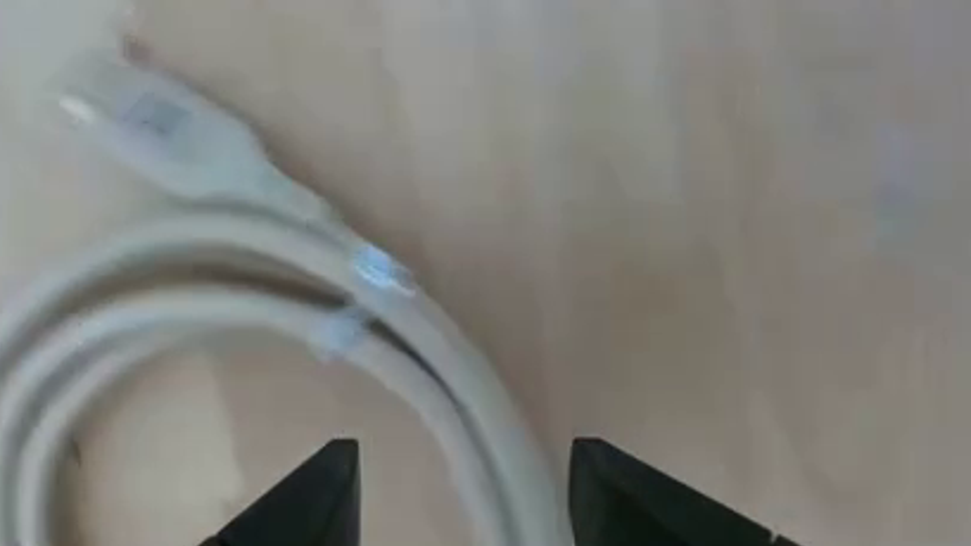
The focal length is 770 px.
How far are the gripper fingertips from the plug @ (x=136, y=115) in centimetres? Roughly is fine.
Distance is 9 cm.
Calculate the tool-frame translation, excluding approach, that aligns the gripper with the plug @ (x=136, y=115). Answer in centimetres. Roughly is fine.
You'd move 6 cm left and 4 cm up.
